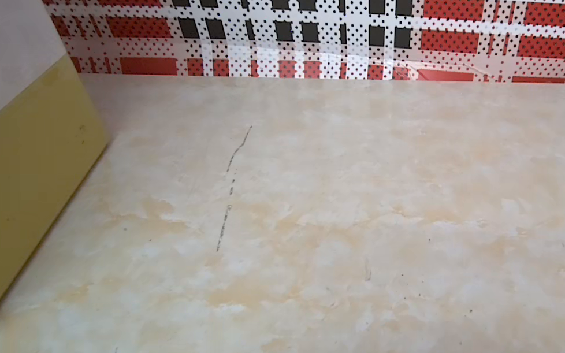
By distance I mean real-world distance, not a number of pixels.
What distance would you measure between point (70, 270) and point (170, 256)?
58 millimetres

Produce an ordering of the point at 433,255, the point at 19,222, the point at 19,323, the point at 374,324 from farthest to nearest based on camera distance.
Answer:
the point at 19,222, the point at 19,323, the point at 433,255, the point at 374,324

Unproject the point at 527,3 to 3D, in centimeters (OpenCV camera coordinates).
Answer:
(26.8, -18.1, 38.3)

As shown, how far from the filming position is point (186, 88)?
1.547 feet

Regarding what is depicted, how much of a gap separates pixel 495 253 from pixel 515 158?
113mm

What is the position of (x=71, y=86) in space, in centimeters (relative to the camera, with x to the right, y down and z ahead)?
(-14.7, -6.1, 35.0)

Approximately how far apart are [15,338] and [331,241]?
0.18 metres

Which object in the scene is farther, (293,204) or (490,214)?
(293,204)

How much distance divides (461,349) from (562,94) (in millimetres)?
327

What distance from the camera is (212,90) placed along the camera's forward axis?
1.509 feet

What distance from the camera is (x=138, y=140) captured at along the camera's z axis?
1.304 feet

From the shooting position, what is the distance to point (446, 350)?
19.2 cm

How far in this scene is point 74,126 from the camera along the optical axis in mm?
346

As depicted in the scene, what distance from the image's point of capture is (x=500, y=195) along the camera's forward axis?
271 mm

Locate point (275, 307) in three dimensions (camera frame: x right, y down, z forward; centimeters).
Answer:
(-0.2, 7.2, 23.6)

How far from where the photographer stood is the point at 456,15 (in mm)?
416

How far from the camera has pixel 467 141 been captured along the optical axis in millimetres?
331

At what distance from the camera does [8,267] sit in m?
0.27

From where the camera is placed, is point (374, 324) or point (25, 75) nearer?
point (374, 324)

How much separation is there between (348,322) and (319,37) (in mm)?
347

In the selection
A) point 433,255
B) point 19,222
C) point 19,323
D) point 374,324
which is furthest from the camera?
point 19,222

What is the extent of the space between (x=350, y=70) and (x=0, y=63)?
0.32 meters
